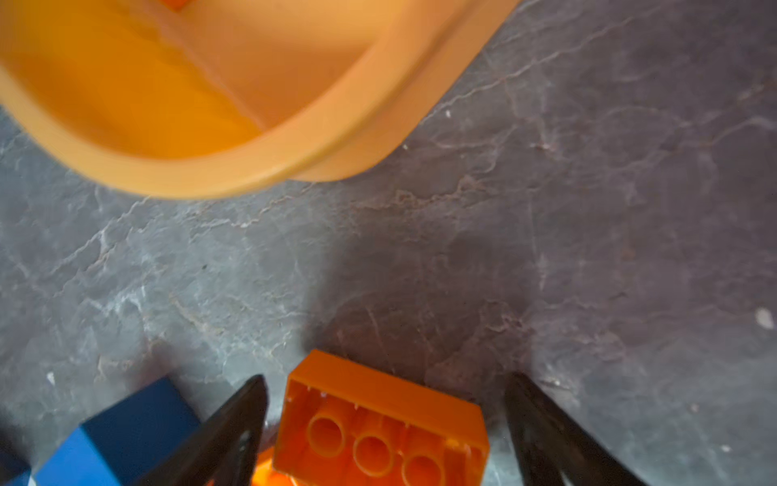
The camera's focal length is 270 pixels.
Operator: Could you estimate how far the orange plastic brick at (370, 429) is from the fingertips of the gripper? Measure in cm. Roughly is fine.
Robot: 1
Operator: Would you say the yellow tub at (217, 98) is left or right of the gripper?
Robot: left
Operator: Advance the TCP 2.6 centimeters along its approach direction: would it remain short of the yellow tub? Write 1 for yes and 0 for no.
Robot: 1
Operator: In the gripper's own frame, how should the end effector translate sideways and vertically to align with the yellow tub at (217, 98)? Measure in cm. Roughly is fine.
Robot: 6 to the left / 8 up
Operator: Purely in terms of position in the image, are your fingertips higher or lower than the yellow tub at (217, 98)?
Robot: lower
